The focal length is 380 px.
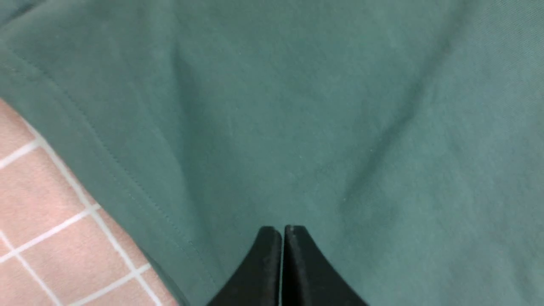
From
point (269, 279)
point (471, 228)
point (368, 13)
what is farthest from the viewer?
point (471, 228)

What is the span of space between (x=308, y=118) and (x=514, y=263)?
0.393 feet

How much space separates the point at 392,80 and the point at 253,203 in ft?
0.271

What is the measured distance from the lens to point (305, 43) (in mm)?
160

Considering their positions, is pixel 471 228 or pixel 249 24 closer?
pixel 249 24

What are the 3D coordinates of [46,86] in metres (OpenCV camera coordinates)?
(-0.098, -0.031, 0.167)

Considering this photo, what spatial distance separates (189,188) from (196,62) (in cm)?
5.8

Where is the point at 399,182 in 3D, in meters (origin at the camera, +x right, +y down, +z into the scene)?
(0.056, 0.011, 0.172)

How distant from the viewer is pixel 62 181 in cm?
18.2

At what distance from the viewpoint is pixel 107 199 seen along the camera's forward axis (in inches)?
7.15

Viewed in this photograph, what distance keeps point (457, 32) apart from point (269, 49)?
0.077m

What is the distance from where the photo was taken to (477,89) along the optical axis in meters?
0.163

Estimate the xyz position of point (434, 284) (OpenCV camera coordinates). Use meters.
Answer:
(0.076, 0.060, 0.183)

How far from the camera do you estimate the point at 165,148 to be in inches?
6.86

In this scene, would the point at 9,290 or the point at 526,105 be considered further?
the point at 9,290

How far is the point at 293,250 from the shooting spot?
0.097 meters

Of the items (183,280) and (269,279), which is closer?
(269,279)

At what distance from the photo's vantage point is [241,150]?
17.1 centimetres

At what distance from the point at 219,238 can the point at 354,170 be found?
0.235ft

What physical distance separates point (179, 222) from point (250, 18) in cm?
9.8

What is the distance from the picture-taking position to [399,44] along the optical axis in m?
0.159

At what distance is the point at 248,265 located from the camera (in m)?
0.090

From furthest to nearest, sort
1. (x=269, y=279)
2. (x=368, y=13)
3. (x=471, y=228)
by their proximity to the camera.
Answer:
(x=471, y=228), (x=368, y=13), (x=269, y=279)
